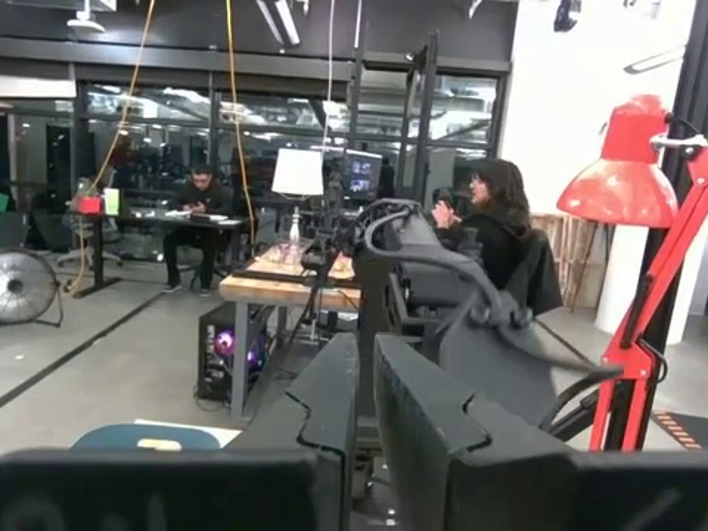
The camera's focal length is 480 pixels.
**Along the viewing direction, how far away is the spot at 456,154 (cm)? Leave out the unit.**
510

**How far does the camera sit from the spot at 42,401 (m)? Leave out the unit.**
2.44

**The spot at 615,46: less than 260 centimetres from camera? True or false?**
false

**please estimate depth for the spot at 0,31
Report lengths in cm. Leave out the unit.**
444

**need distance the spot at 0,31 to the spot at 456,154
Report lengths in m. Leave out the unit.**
4.72

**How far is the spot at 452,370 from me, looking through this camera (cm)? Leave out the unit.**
26

